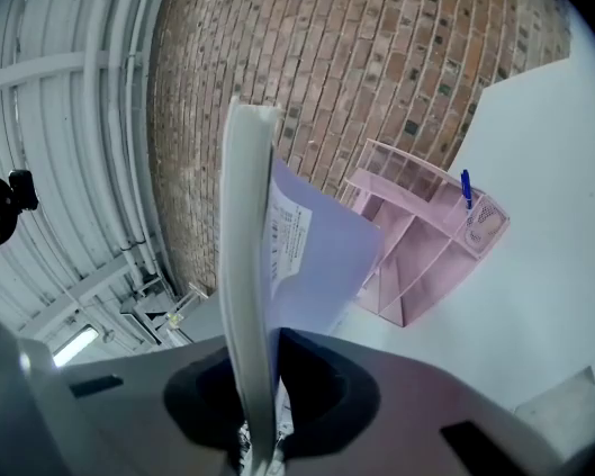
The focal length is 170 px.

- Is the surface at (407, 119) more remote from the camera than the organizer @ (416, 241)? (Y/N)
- Y
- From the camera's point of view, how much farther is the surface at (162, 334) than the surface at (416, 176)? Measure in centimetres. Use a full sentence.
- The surface at (162, 334) is more remote from the camera than the surface at (416, 176) by 53.1 centimeters.
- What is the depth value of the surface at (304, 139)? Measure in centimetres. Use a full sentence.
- The photo places the surface at (304, 139) at a depth of 60.6 centimeters.
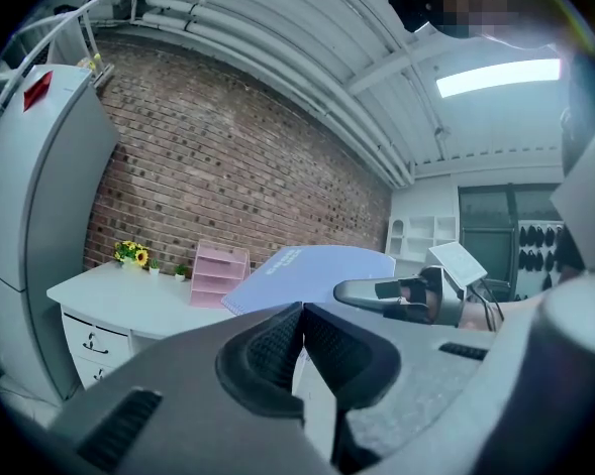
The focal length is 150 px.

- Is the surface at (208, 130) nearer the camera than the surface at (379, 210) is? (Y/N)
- Y
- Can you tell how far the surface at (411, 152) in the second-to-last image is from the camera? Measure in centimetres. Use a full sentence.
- The camera is separated from the surface at (411, 152) in the second-to-last image by 49.0 centimeters.
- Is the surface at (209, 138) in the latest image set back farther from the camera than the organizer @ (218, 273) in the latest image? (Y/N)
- Y
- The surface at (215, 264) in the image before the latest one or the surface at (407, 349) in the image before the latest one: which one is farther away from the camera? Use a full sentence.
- Given the surface at (215, 264) in the image before the latest one and the surface at (407, 349) in the image before the latest one, the farther one from the lens is the surface at (215, 264) in the image before the latest one.
